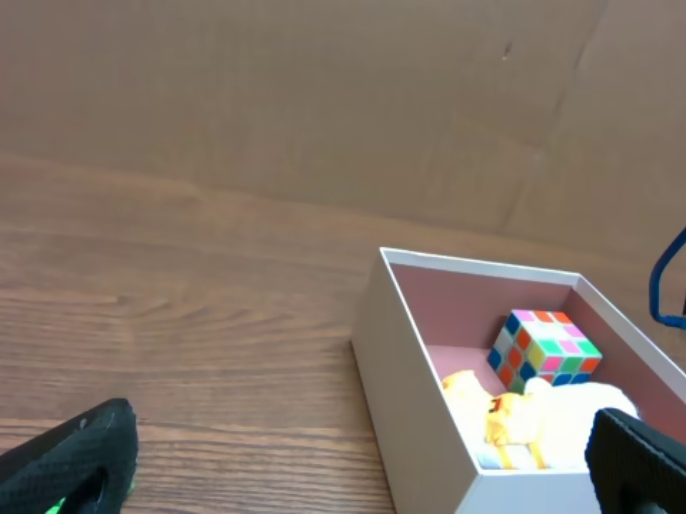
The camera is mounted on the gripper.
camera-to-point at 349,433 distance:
30.8 centimetres.
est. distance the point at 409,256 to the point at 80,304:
25.0 centimetres.
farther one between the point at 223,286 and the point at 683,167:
The point at 683,167.
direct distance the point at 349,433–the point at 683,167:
65.6 centimetres.
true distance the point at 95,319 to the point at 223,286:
10.6 centimetres.
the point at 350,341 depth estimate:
39.0 centimetres.
